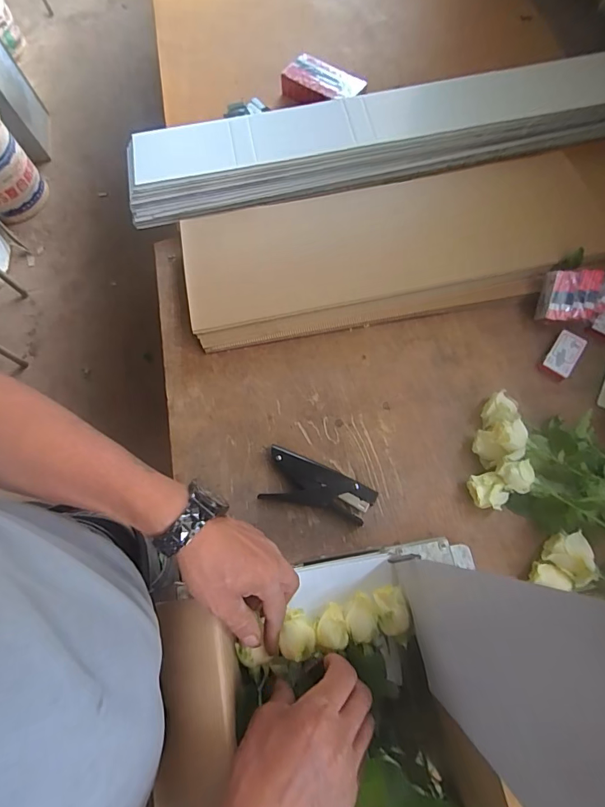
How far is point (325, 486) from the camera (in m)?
0.537
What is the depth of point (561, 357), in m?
0.596
